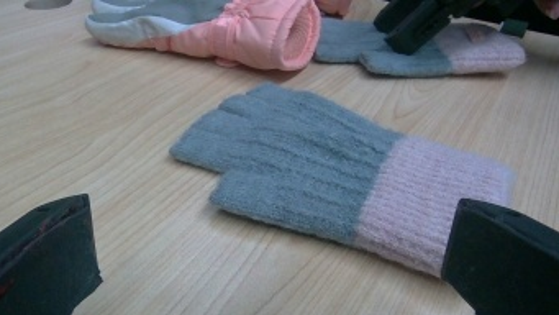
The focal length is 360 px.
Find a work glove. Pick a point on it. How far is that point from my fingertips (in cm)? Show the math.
Where the fingertips would meet: at (268, 217), depth ≈ 11.2 cm
Work glove: at (469, 50), depth ≈ 27.2 cm
Forward = object depth - fingertip depth = 27.2 - 11.2 = 16.0 cm
Right of the fingertips ≈ 17.1 cm
Down from the fingertips ≈ -12.0 cm
Distance = √(forward² + right² + down²) = √(16.0² + 17.1² + (-12.0)²) = 26.3 cm
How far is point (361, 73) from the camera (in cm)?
27.5
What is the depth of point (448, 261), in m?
0.087
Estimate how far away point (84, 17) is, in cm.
35.9
